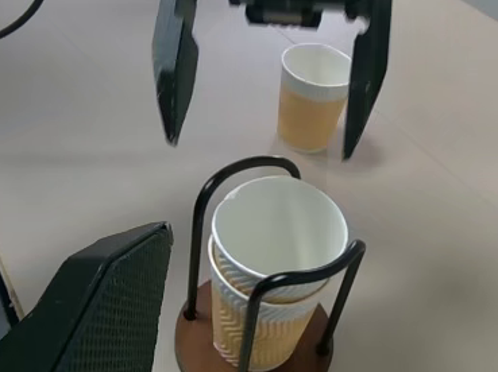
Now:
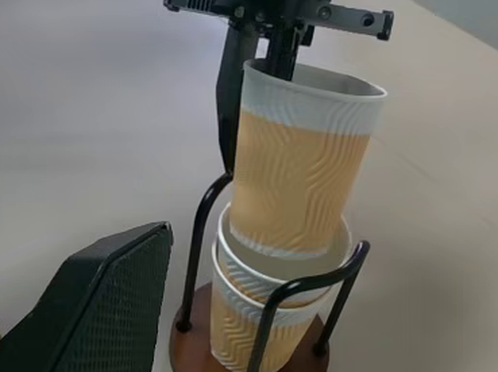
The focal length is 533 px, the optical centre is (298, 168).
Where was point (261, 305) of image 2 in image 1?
[247, 298]
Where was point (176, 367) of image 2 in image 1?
[179, 356]
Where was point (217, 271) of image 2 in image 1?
[212, 265]
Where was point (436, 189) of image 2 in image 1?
[467, 194]
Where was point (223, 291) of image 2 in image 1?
[217, 284]
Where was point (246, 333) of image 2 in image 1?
[239, 326]
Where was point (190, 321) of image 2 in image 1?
[196, 309]
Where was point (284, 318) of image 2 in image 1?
[273, 314]
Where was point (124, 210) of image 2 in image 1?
[149, 202]
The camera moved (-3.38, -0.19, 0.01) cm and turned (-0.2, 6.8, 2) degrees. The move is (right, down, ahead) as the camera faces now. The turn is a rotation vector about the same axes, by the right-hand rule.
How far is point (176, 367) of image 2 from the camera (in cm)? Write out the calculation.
Match in image 1: (179, 356)
Lens distortion: small
Without the rotation = (179, 356) rotated by (0.2, -6.8, -2) degrees = (118, 366)
Shift in x = 118 - 176 = -58 px
Pixels from centre = 118 - 298 = -180 px
Depth = (focal length * move right - pixels from centre * move ahead) / shift = (533 * (-3.38) - (-180) * 0.01) / (-58) = (-1801.54 - (-1.8)) / (-58) = -1799.74 / (-58) = 31.0 cm
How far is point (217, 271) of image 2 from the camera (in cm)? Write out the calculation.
Match in image 1: (212, 265)
Lens distortion: small
Without the rotation = (212, 265) rotated by (0.2, -6.8, -2) degrees = (149, 270)
Shift in x = 149 - 217 = -68 px
Pixels from centre = 149 - 298 = -149 px
Depth = (focal length * move right - pixels from centre * move ahead) / shift = (533 * (-3.38) - (-149) * 0.01) / (-68) = (-1801.54 - (-1.49)) / (-68) = -1800.05 / (-68) = 26.5 cm
